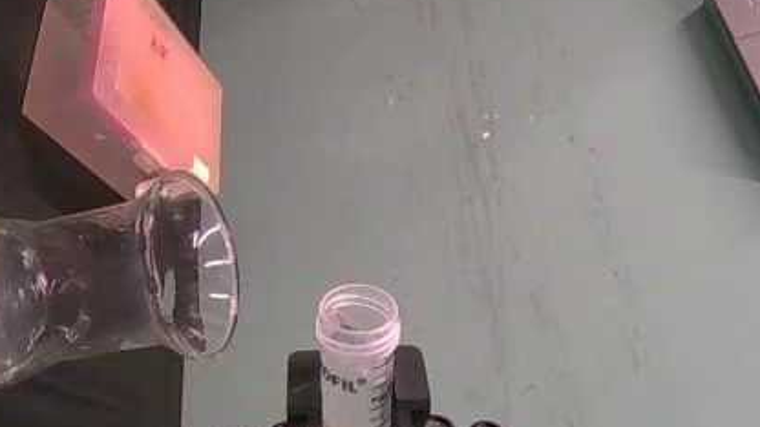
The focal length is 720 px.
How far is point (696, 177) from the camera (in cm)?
74.8
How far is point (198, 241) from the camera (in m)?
0.183
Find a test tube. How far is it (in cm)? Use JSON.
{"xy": [355, 384], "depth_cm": 14.6}
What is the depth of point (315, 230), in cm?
86.1
